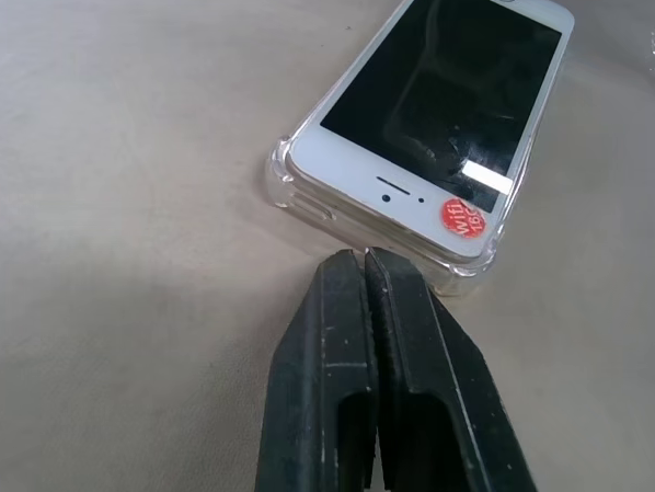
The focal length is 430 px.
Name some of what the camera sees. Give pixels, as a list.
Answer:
- clear plastic phone case [283,183]

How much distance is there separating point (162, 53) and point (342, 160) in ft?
0.220

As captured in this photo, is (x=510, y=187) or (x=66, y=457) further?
(x=510, y=187)

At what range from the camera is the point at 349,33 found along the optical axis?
0.147 metres

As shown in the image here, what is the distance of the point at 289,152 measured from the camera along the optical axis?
0.103 meters

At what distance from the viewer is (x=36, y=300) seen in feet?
0.285

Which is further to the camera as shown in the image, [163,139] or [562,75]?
[562,75]

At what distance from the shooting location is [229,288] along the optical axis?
0.318 ft

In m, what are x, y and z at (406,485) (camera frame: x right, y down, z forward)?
(0.012, 0.035, 0.062)

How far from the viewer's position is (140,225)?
0.327ft

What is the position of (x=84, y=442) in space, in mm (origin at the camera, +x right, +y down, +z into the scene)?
(-45, 36, 77)

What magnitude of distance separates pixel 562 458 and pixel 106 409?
96mm

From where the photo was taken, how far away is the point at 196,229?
102mm

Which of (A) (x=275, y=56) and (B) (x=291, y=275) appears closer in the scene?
(B) (x=291, y=275)

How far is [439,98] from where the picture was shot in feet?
0.409

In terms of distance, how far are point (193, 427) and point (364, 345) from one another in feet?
0.136

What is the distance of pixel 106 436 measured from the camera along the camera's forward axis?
0.256 feet

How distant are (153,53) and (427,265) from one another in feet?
0.328
